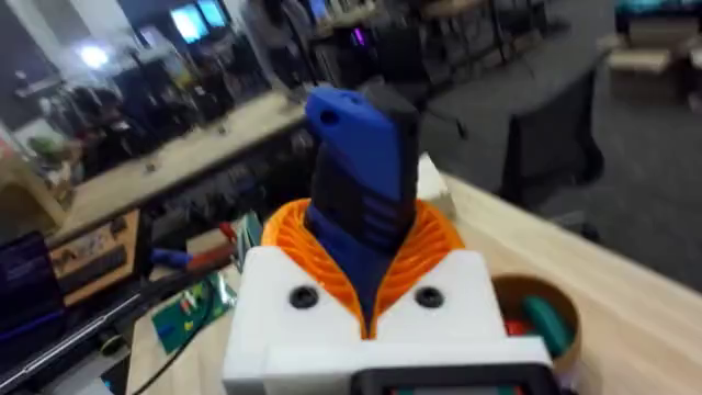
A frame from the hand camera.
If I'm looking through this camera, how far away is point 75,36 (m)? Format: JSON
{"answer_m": 4.35}
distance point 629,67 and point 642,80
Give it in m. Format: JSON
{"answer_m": 0.16}
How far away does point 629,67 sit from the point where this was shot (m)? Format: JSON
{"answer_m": 2.67}
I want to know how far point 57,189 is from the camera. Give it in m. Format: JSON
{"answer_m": 2.51}
